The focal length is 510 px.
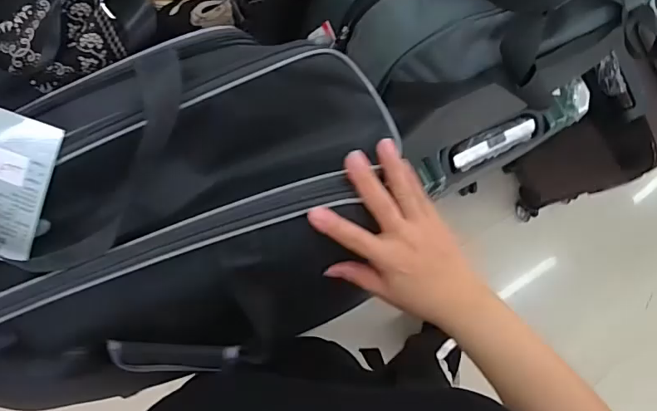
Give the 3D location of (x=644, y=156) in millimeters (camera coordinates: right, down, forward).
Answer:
(585, -100, 806)

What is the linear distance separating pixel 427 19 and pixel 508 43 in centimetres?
8.6

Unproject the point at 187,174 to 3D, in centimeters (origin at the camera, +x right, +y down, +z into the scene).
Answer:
(-11.6, -2.7, 41.2)

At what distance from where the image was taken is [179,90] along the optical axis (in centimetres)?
35.7

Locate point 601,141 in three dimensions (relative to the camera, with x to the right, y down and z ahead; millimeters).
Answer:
(515, -127, 855)

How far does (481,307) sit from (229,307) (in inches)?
7.92

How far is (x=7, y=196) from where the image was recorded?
354mm

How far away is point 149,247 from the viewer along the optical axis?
1.159 ft

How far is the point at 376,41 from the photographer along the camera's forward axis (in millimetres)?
451

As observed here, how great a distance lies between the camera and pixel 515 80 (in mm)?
446

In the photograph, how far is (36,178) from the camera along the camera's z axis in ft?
1.174

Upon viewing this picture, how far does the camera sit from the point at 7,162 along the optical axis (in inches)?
13.68

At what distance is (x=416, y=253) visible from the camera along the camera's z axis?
39.7cm

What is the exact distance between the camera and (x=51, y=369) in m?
0.392
